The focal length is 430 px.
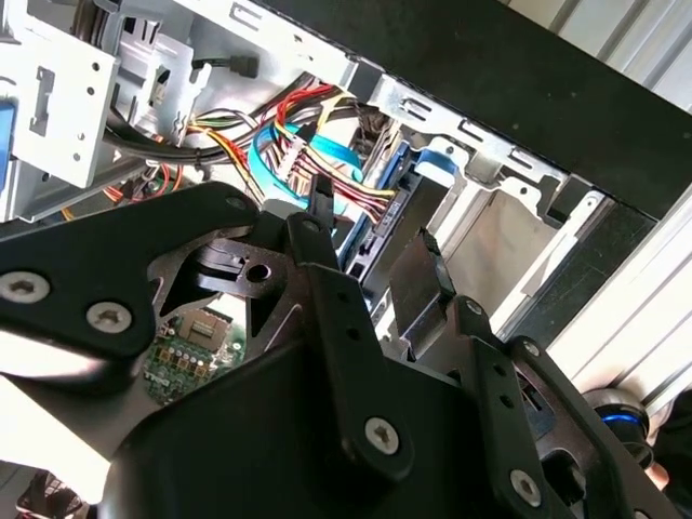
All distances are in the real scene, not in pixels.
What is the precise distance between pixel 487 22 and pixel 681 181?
9.3 cm

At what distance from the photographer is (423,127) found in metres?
0.161

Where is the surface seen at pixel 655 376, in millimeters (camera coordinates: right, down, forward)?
(291, 112, 395)

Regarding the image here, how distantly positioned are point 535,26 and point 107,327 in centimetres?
15.2

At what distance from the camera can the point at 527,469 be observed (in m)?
0.073

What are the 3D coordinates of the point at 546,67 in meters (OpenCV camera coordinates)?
(0.069, -0.065, 0.144)

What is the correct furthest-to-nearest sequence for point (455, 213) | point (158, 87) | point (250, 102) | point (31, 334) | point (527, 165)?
point (455, 213)
point (250, 102)
point (158, 87)
point (527, 165)
point (31, 334)

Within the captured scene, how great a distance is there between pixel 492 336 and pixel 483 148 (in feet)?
0.259

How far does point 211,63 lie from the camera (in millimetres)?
303

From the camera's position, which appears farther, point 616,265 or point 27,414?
point 616,265

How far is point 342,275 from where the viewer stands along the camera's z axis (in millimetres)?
97

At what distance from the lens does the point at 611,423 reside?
15.08 inches

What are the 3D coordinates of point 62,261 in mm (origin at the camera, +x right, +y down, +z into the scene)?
(-46, 1, 70)

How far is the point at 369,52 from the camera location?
0.481ft

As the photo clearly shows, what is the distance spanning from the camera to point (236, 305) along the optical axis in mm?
381

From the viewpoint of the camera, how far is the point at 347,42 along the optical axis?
14.6cm

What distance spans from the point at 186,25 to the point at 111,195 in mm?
128

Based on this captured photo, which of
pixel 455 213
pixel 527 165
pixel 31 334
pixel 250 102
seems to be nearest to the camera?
pixel 31 334

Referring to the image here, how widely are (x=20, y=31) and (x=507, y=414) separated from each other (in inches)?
8.39

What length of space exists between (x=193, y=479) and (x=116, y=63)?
0.559 feet

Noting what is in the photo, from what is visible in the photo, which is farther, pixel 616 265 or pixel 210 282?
pixel 616 265

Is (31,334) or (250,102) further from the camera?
(250,102)

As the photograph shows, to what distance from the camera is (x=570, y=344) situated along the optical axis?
0.391 metres
